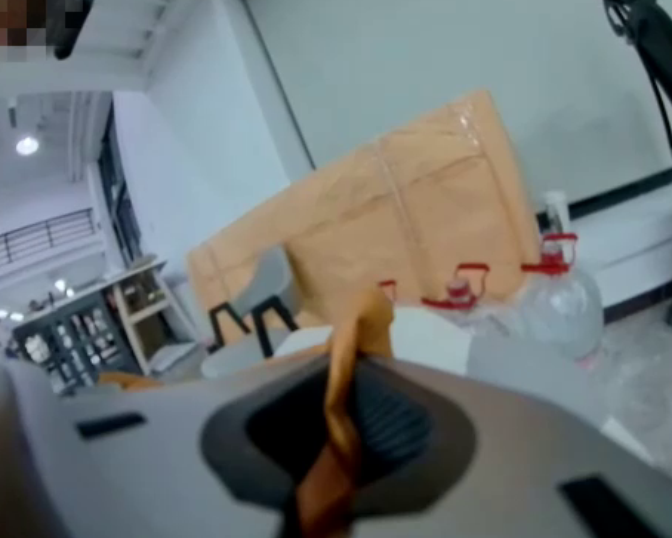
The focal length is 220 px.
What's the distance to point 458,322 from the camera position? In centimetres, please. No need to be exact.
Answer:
Approx. 49 centimetres
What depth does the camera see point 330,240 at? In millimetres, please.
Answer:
Approx. 910 millimetres
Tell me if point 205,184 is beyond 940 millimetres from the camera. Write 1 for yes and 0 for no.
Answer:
1
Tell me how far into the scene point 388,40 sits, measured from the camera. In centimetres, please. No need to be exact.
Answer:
Approx. 67 centimetres
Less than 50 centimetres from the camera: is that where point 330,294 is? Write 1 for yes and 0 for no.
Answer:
0
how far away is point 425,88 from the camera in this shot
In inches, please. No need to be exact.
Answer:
Approx. 28 inches
